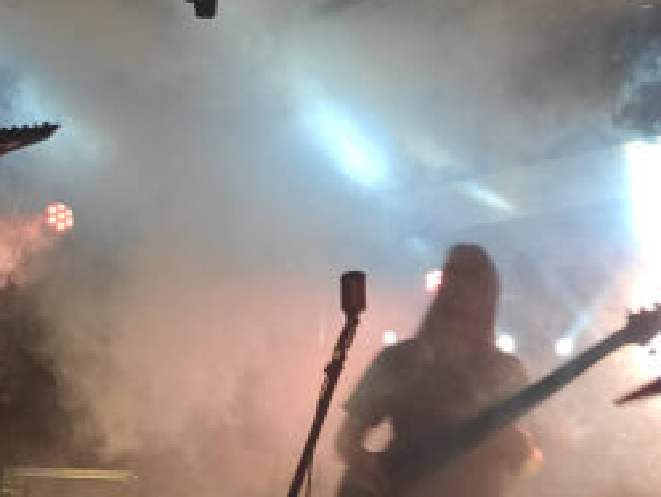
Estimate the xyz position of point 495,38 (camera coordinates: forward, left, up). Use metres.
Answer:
(10.01, -1.14, 1.45)

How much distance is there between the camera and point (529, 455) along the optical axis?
7.40 m

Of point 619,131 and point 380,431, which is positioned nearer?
point 380,431

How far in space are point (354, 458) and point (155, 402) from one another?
407 centimetres

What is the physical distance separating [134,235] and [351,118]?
184 centimetres

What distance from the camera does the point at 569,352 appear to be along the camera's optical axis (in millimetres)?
12520

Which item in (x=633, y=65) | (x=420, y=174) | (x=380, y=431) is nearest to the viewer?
(x=380, y=431)

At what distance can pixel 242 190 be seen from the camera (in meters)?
11.7

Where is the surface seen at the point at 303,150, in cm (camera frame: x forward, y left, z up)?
(1167, 20, 78)

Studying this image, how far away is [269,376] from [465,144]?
8.44ft

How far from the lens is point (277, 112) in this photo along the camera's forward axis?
445 inches

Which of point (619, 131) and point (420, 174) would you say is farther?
point (420, 174)

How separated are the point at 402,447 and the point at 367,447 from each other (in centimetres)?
20

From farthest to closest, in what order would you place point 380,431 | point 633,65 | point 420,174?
point 420,174
point 633,65
point 380,431

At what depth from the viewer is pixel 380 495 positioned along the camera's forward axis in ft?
23.9

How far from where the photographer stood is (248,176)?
38.3ft

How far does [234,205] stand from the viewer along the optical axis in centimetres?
1169

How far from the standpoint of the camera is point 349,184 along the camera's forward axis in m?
12.0

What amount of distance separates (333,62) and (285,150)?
1177mm

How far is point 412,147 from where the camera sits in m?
11.2

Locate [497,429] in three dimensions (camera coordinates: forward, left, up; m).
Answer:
(7.30, -0.84, -0.91)

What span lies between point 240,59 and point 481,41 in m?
1.84

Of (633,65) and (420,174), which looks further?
(420,174)
